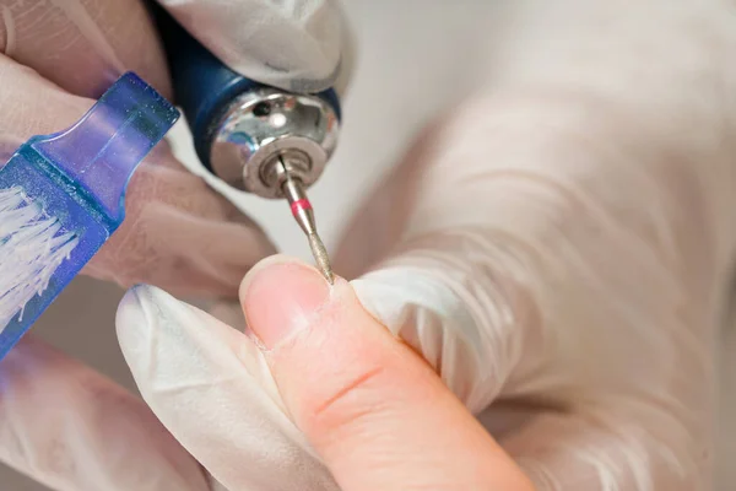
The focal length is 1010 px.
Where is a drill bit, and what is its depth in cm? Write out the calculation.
Position in the image: (307, 224)
Opposite edges: (286, 173), (331, 284)
Span in the image = sqrt((331 - 286)^2 + (284 - 173)^2) = 120 px
Actual span ≈ 1.7 cm
Distance from the camera = focal length * actual span / span in the image = 1010 * 1.7 / 120 = 14.3 cm
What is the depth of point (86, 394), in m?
0.143
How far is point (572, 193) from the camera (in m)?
0.162
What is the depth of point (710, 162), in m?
0.175
